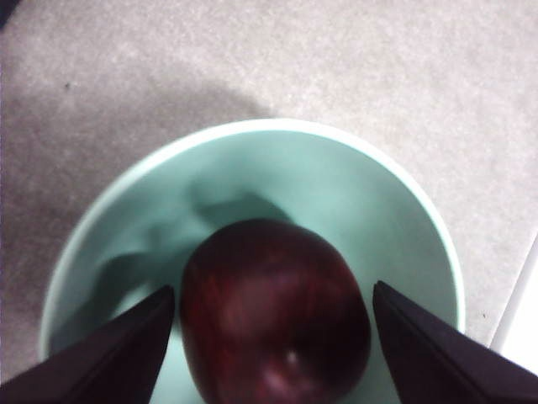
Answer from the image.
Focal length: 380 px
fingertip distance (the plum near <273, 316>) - 3.1 cm
